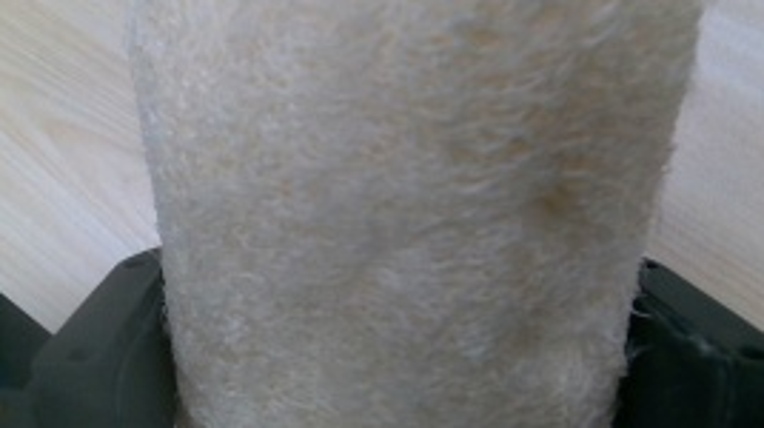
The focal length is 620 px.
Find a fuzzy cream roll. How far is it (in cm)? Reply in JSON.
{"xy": [409, 249], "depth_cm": 5.8}
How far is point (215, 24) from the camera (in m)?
0.055
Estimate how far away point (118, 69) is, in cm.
21.5
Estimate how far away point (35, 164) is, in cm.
23.4
